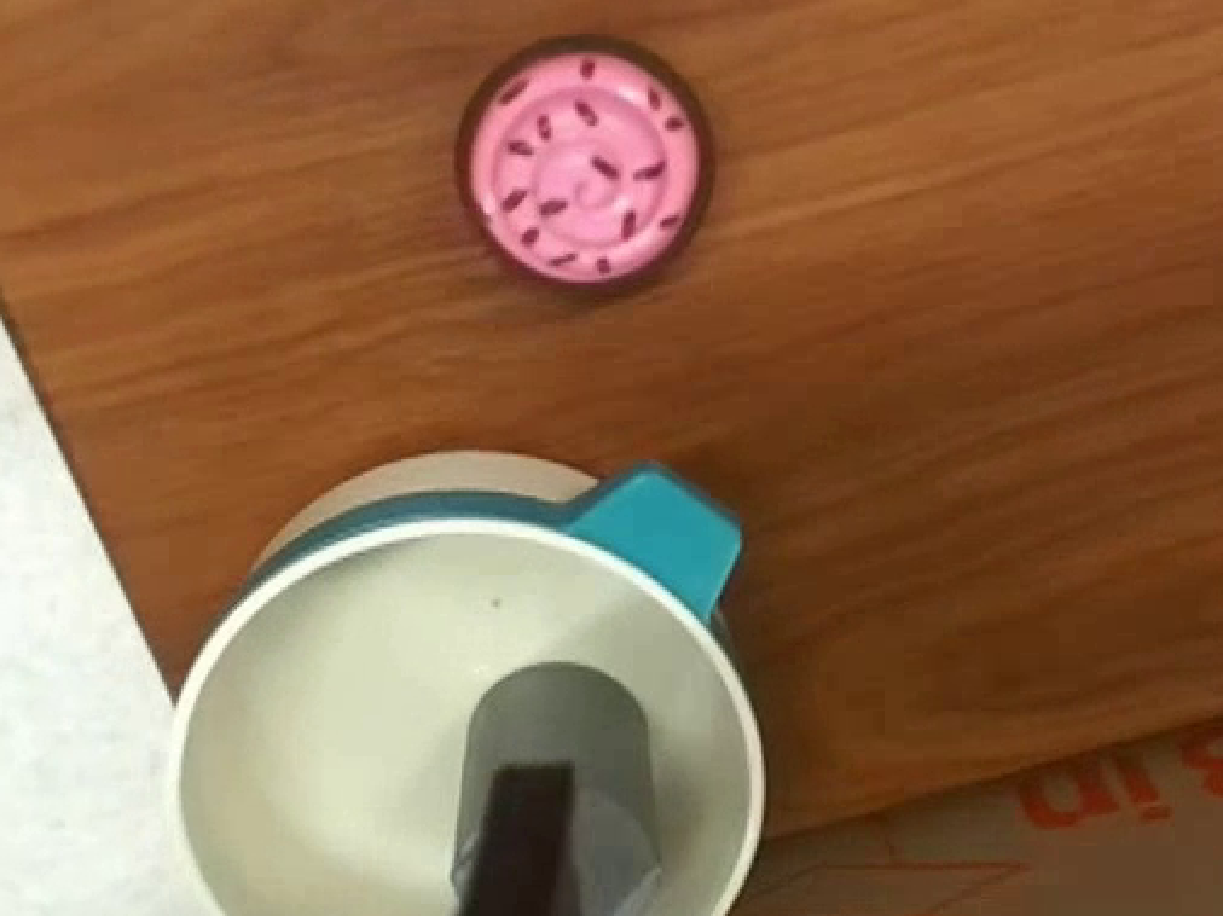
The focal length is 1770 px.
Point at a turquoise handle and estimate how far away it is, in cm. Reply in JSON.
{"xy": [636, 516], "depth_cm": 35.0}
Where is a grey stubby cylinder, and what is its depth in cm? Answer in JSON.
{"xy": [561, 714], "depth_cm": 40.6}
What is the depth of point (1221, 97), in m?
0.381
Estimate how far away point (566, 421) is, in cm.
39.9
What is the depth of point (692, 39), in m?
0.368
